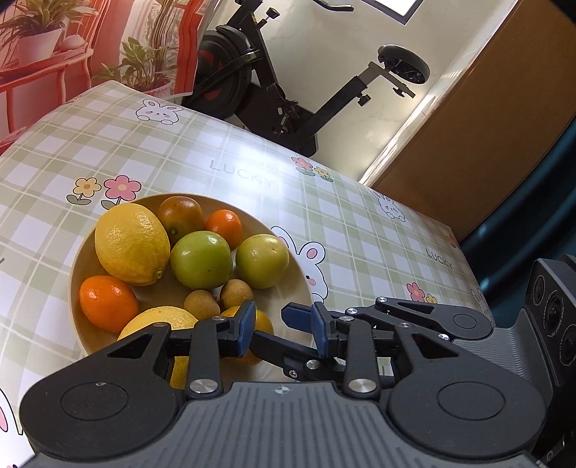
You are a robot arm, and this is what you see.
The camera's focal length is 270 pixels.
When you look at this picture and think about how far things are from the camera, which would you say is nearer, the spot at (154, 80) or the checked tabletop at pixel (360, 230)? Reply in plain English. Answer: The nearer to the camera, of the spot at (154, 80) and the checked tabletop at pixel (360, 230), is the checked tabletop at pixel (360, 230).
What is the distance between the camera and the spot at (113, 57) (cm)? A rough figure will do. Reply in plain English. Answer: The spot at (113, 57) appears at a camera distance of 58 cm.
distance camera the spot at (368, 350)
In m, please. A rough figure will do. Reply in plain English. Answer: The camera sees the spot at (368, 350) at a depth of 0.08 m.
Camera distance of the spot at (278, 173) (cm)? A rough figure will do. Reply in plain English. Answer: From where the picture was taken, the spot at (278, 173) is about 39 cm away.
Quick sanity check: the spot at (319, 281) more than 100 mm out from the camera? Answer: Yes
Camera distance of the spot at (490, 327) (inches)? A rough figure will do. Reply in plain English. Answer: The spot at (490, 327) has a depth from the camera of 5 in.
